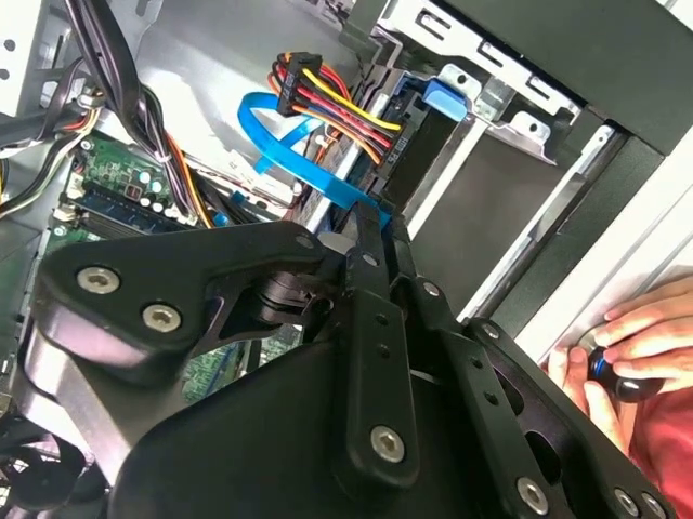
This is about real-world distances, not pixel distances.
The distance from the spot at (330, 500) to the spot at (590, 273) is 406 mm.
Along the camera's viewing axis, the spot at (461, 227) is 275 mm out.
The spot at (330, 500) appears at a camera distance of 61 mm.
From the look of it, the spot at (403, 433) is 69 mm from the camera.
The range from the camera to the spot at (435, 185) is 184 mm.
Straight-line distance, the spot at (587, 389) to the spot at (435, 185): 320 mm.
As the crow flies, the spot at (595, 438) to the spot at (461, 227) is 193 mm.
